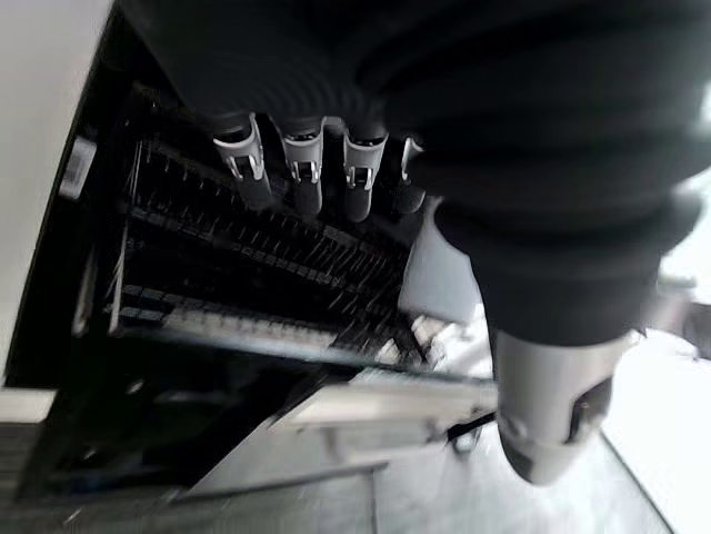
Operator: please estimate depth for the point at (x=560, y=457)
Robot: The point at (x=560, y=457) appears at a camera distance of 10 centimetres.
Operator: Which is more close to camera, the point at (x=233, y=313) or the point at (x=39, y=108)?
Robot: In the depth comparison of the point at (x=233, y=313) and the point at (x=39, y=108), the closer one is the point at (x=39, y=108).
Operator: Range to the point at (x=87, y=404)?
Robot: The photo places the point at (x=87, y=404) at a depth of 16 centimetres.
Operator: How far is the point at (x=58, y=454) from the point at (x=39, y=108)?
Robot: Going straight from the point at (x=58, y=454) to the point at (x=39, y=108) covers 23 centimetres.
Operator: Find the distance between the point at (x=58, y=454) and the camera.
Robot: The point at (x=58, y=454) has a depth from the camera of 19 centimetres.
